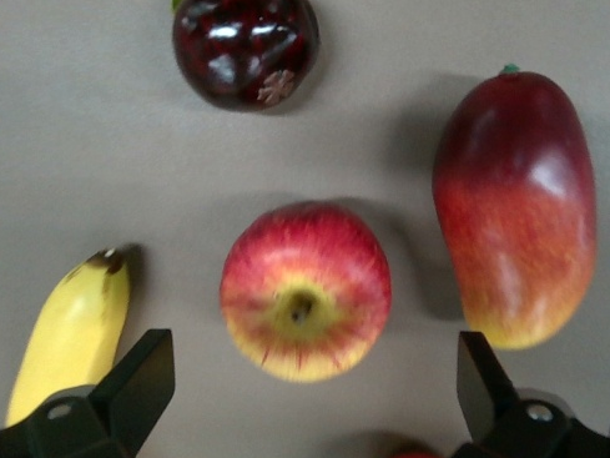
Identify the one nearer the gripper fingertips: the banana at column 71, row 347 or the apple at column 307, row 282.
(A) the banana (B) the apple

B

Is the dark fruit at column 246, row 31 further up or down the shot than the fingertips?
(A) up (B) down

A

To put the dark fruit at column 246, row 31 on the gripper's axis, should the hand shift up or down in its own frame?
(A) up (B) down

A

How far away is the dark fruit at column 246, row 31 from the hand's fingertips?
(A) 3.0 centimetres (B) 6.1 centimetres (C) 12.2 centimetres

C

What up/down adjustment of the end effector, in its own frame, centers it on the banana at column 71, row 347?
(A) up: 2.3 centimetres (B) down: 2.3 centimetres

B

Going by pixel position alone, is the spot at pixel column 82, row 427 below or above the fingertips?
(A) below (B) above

A

